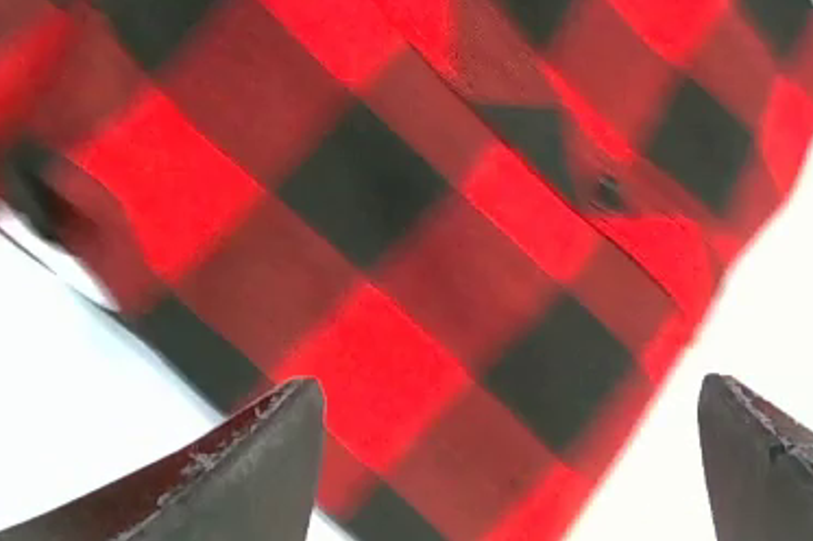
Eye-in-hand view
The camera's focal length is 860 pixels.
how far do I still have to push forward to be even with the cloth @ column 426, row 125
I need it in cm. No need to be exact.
11
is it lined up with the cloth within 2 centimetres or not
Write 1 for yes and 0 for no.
0
